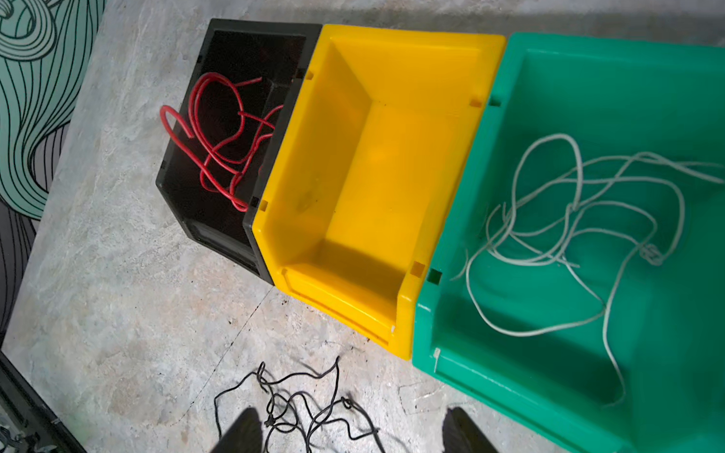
The camera's distance to the point at (331, 310) is greater than its distance to the point at (572, 47) by 7.5 centimeters.
